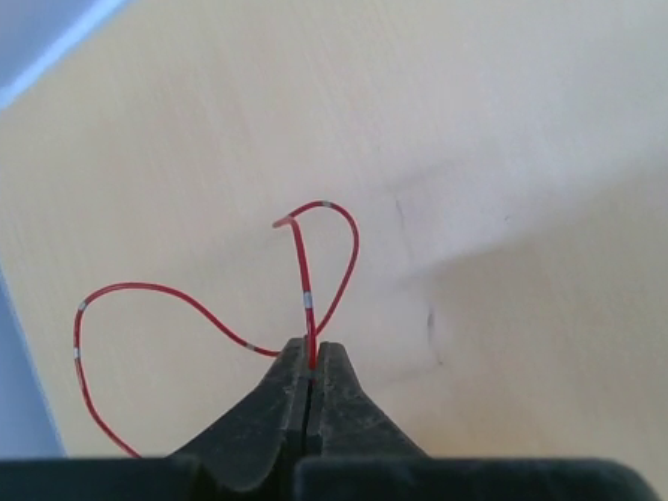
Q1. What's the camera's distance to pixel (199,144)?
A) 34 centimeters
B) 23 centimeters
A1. B) 23 centimeters

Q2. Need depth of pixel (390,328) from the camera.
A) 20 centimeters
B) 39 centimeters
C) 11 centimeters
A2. A) 20 centimeters

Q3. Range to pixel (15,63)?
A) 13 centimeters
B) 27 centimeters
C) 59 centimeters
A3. B) 27 centimeters

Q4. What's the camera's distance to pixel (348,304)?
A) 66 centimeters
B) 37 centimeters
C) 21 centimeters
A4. C) 21 centimeters

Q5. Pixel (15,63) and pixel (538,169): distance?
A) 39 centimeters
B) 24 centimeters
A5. B) 24 centimeters

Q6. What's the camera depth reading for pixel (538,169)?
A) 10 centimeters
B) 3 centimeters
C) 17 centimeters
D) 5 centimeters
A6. C) 17 centimeters

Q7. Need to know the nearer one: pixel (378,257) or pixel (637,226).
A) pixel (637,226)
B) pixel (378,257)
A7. A) pixel (637,226)

